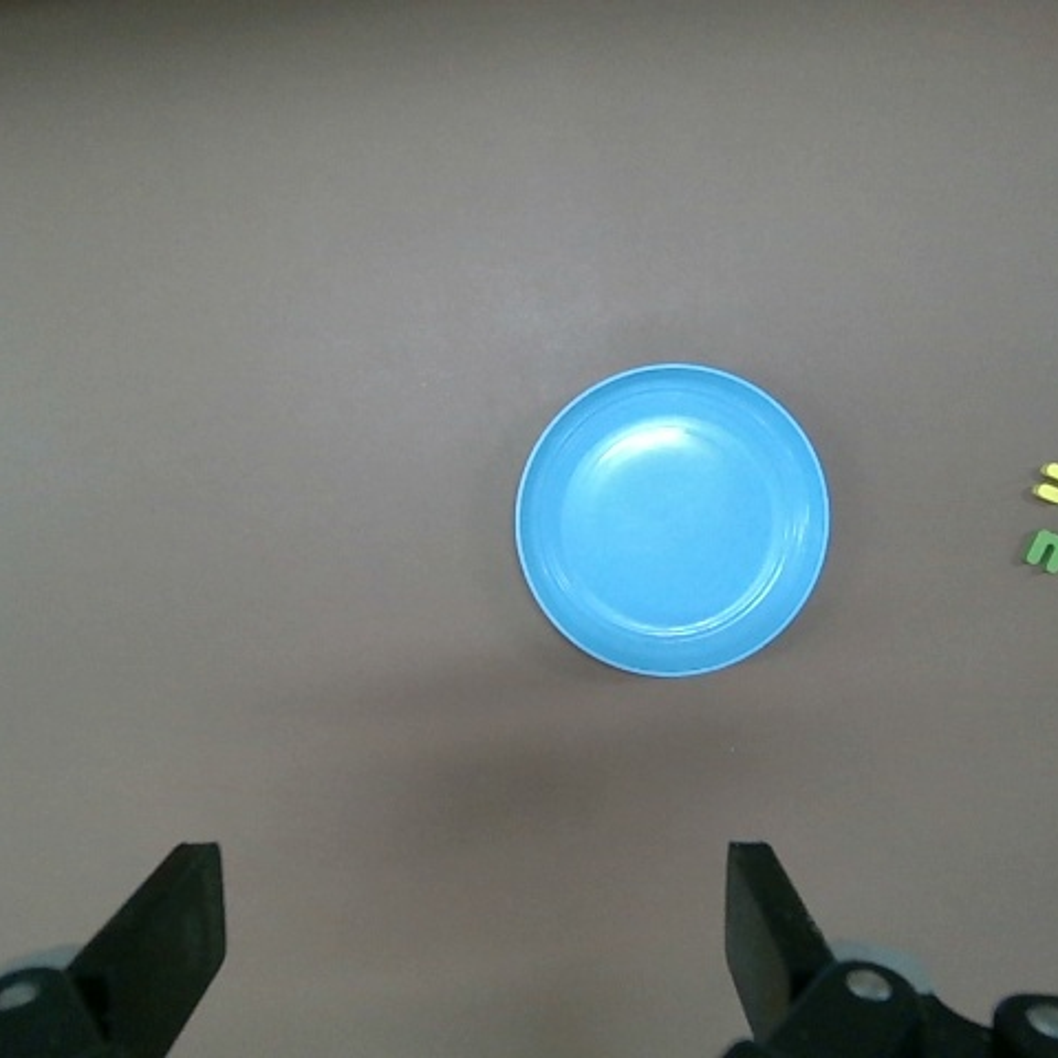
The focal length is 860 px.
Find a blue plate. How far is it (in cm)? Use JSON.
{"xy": [673, 494], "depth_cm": 55.4}
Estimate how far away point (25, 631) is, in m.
0.573
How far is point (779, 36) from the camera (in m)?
0.535
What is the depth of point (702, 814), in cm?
57.7
